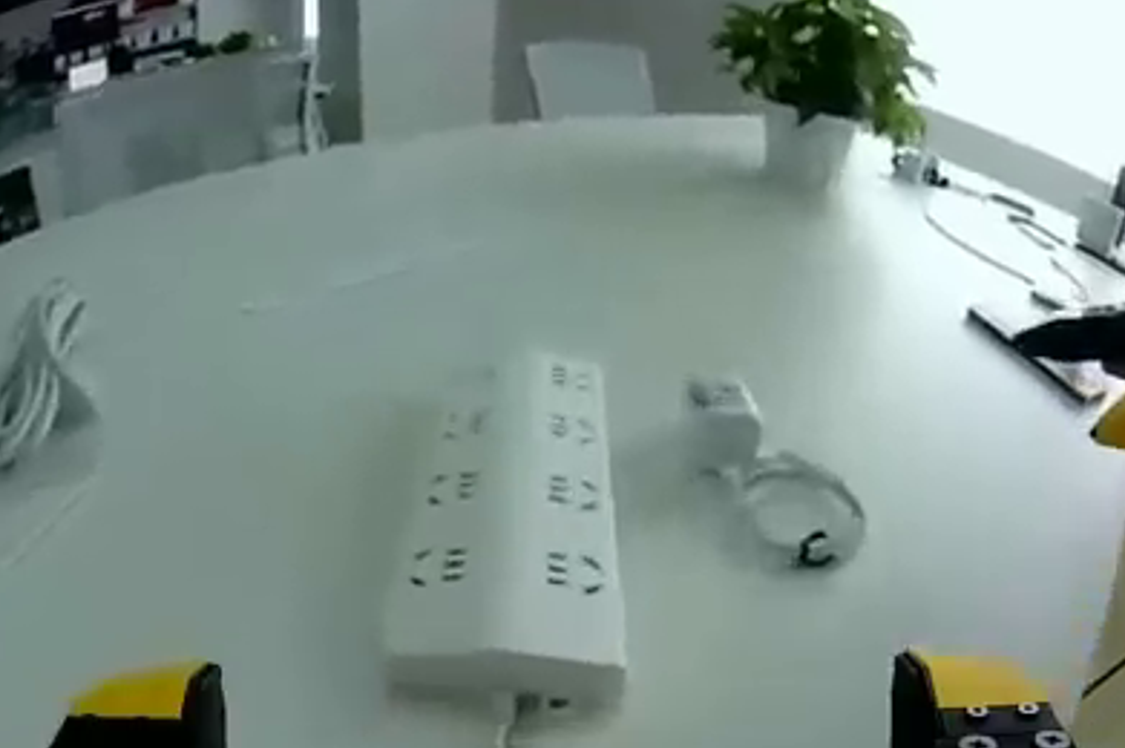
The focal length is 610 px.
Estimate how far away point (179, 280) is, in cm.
51.3
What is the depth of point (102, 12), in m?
3.175
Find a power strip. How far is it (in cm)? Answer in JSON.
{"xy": [519, 559], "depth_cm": 22.6}
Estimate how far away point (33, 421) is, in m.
0.289
